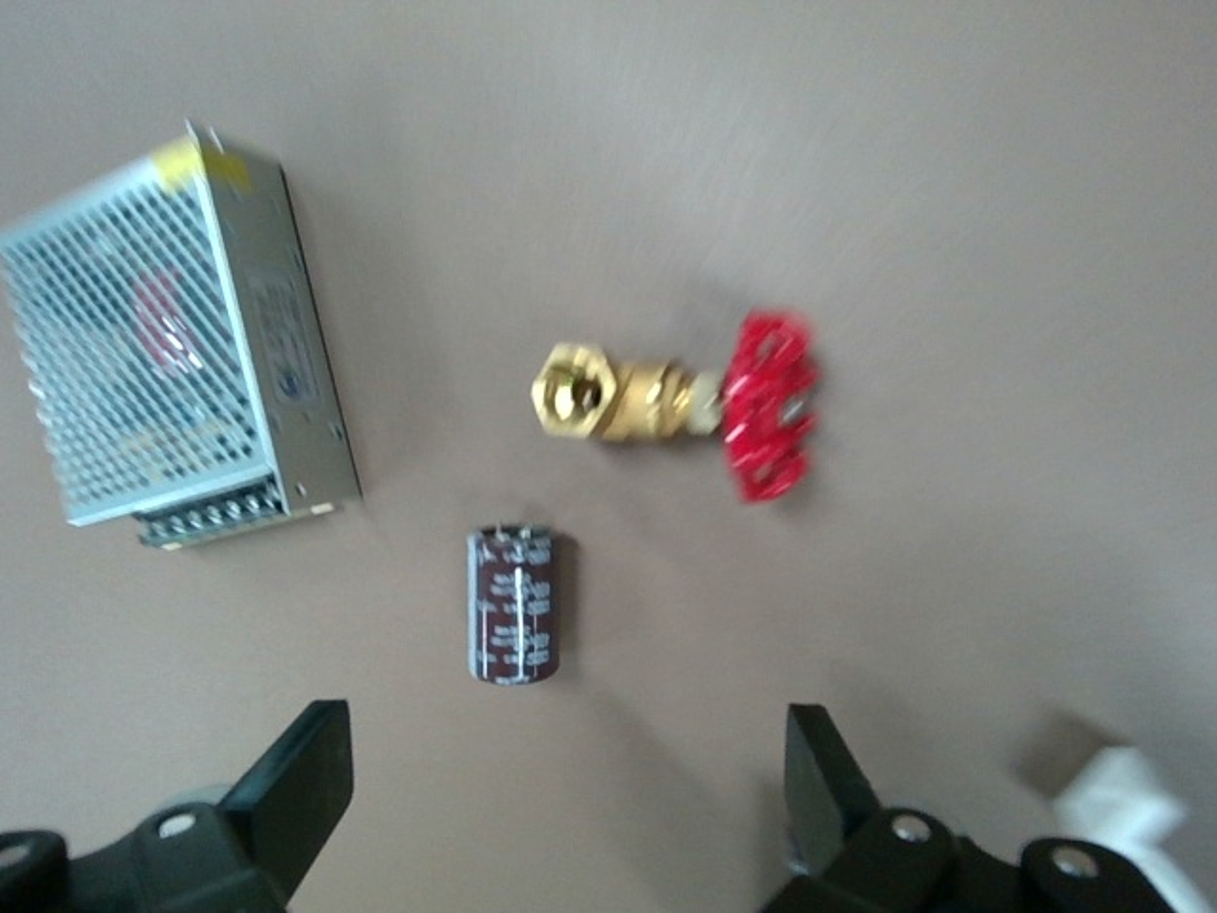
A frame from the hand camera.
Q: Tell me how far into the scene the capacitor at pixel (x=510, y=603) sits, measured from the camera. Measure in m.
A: 0.235
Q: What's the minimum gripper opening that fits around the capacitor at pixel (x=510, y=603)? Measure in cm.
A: 2.9
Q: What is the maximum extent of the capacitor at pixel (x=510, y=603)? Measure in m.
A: 0.051
